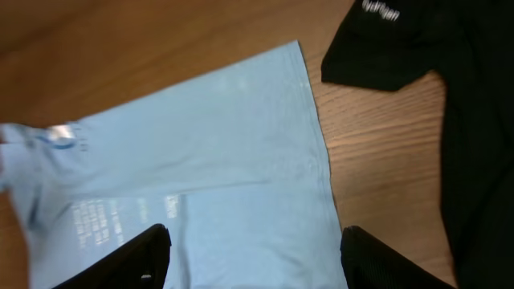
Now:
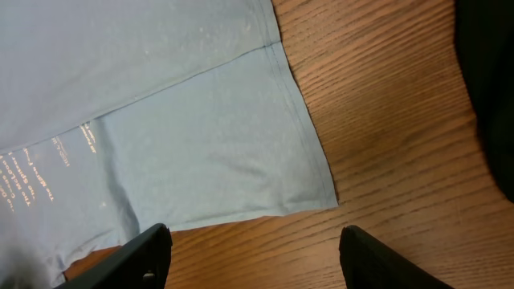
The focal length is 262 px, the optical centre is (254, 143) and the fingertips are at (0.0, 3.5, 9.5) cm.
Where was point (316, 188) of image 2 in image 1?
[337, 284]
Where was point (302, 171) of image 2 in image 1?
[330, 269]
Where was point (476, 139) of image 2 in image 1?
[449, 265]
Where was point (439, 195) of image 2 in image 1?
out of view
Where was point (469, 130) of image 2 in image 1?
[444, 258]
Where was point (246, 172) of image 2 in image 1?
[289, 260]
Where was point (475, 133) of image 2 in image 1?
[448, 261]
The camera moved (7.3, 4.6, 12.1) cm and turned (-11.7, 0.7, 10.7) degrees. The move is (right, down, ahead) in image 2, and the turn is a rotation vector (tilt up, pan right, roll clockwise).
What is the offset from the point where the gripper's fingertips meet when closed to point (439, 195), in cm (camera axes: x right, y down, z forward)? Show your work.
In image 1: out of view, so can't triangulate
Depth by eye ≈ 21.4 cm
Right of the camera ≈ 15.3 cm
Down from the camera ≈ 4.3 cm
Offset = (right, down, depth) - fingertips = (15.3, 4.3, 21.4) - (0.0, 3.5, 9.5) = (15.3, 0.8, 11.9) cm
Between the fingers? no
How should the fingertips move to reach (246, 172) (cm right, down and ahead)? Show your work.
In image 1: (289, 260)
Lens distortion: small
Without the rotation = (289, 260) rotated by (11.7, -0.7, -10.7) degrees = (299, 193)
Parallax in x = 299 - 246 = 53 px
Pixels from centre = 299 - 254 = 45 px
Depth = (focal length * move right - pixels from centre * move ahead) / parallax = (262 * 7.3 - 45 * 12.1) / 53 = (1912.6 - 544.5) / 53 = 1368.1 / 53 = 25.8 cm
Right of the camera = (x - centre x) * depth / focal length = (246 - 254) * 25.8 / 262 = -0.8 cm
Down from the camera = (y - centre y) * depth / focal length = (172 - 143) * 25.8 / 262 = 2.9 cm
Offset = (right, down, depth) - fingertips = (-0.8, 2.9, 25.8) - (0.0, 3.5, 9.5) = (-0.8, -0.6, 16.3) cm
Between the fingers? no
